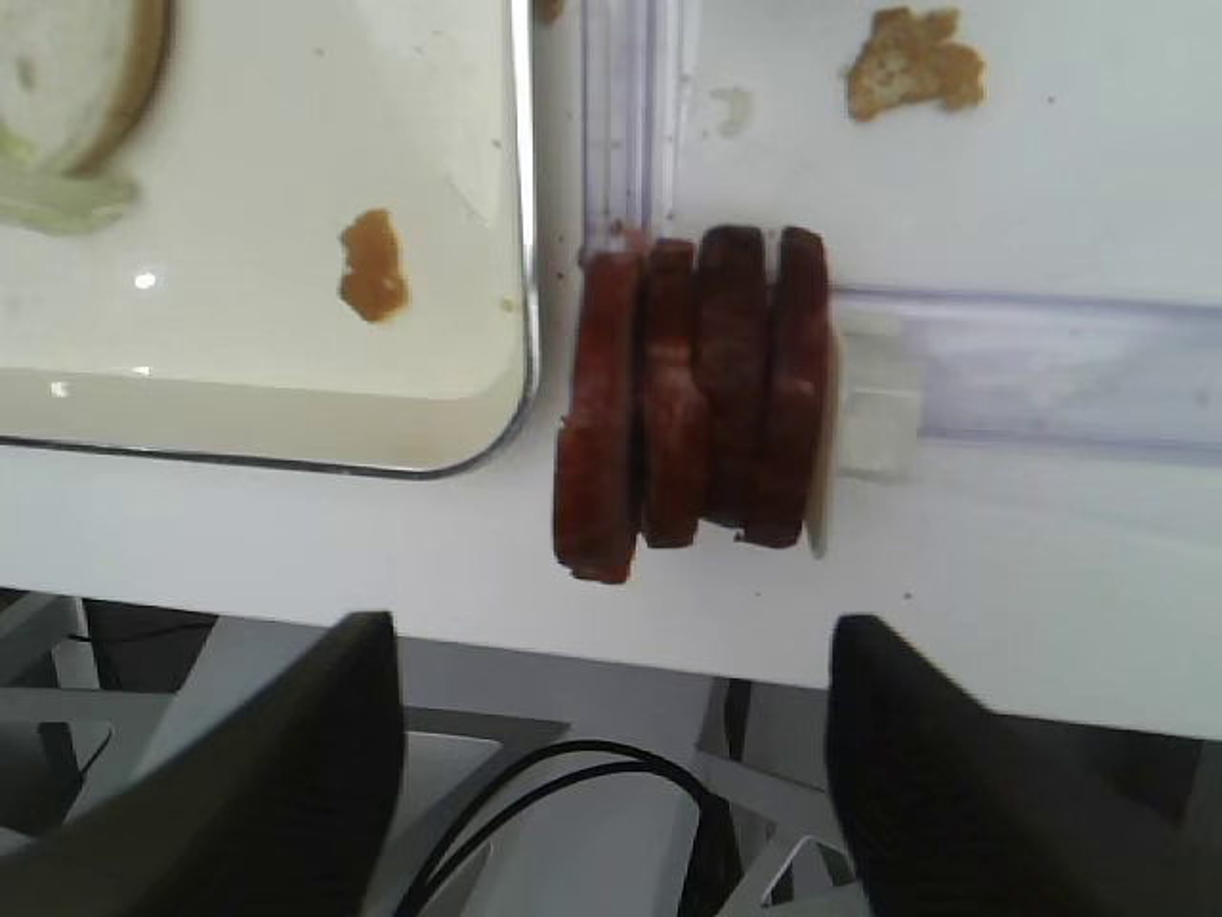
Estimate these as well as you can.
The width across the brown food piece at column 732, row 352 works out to 0.01m.
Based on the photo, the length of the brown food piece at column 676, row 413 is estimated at 0.06m.
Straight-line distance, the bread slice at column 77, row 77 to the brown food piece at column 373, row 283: 0.07m.
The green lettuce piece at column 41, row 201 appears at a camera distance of 0.21m.
